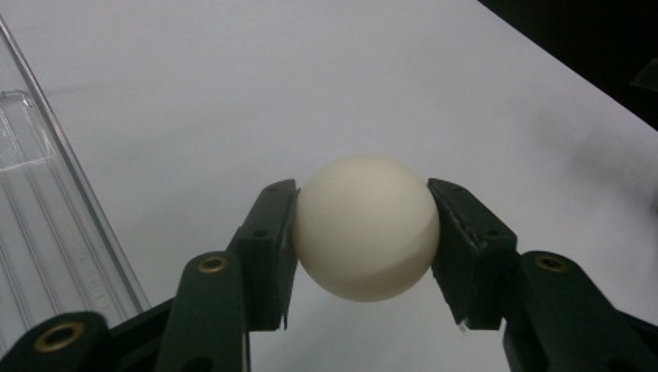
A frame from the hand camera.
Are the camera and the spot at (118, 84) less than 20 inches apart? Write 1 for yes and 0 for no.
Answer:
1
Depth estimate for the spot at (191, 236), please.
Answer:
7.3 inches.
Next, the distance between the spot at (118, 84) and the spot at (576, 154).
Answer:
16.8 inches.
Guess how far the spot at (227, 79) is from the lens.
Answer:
10.3 inches.
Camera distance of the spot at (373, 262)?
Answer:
2.8 inches.
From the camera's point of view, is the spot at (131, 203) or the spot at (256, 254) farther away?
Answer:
The spot at (131, 203).
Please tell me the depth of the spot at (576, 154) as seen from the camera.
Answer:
13.9 inches.
